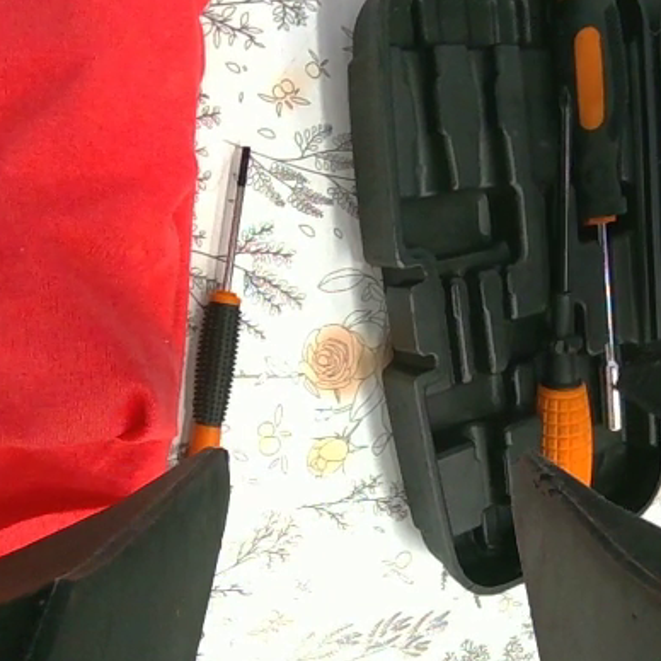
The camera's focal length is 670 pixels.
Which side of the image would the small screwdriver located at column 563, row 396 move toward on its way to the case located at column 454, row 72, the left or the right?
Left
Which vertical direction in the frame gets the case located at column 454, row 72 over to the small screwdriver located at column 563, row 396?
Down
